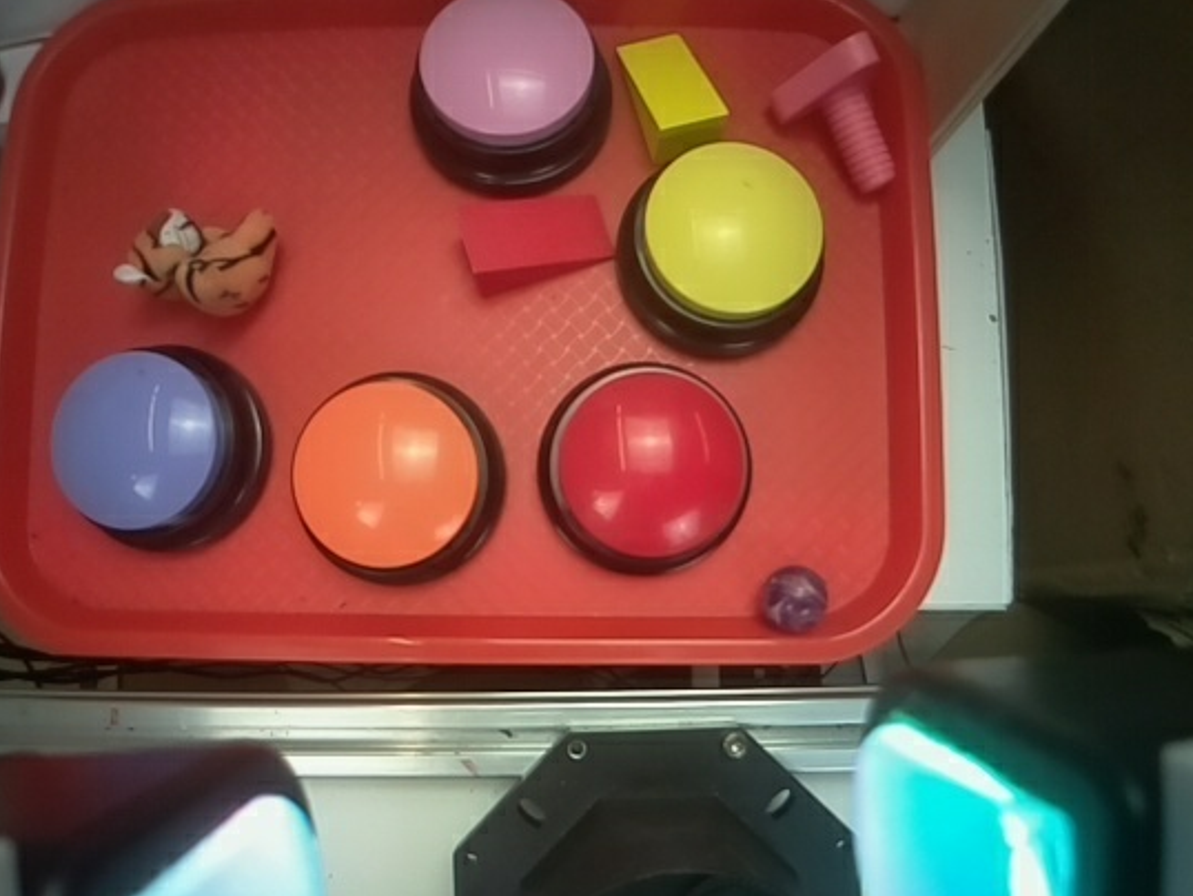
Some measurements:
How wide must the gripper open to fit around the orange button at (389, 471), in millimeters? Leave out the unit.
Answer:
77
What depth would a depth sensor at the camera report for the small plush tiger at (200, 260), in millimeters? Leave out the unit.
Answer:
276
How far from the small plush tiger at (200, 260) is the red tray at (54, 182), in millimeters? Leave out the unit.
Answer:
102
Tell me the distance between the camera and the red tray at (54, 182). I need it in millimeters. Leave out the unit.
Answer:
302
